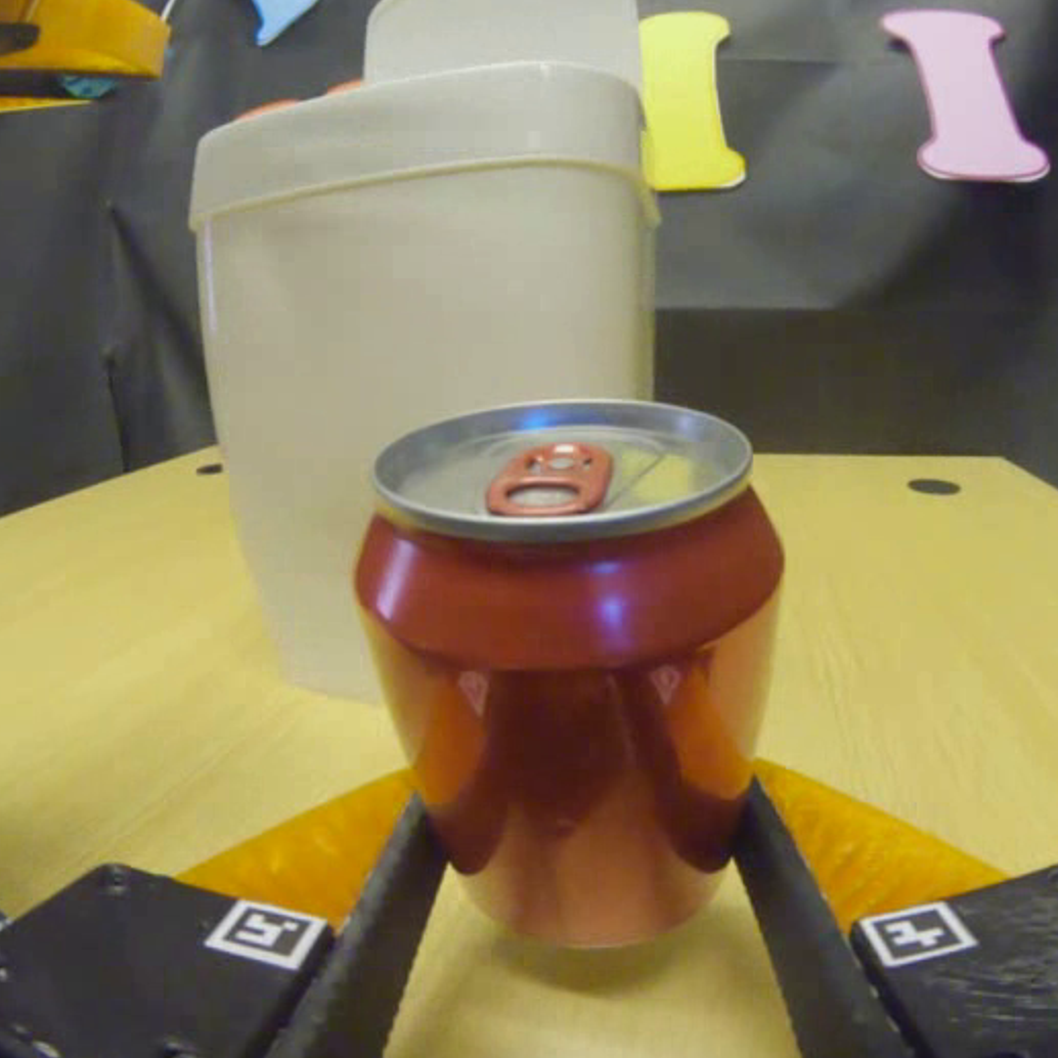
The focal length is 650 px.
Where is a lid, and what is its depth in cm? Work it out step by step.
Pixel: (549, 471)
Opposite edges: (375, 485), (749, 456)
Size in the image = √((749 − 375)² + (485 − 456)²) = 375 px
Actual size ≈ 5.4 cm
Distance from the camera = focal length × actual size ÷ size in the image = 650 × 5.4 ÷ 375 = 9.4 cm
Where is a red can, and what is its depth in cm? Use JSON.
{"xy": [565, 578], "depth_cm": 7.6}
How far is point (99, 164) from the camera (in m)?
0.821
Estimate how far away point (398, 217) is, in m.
0.214
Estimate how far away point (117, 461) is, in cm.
98.7
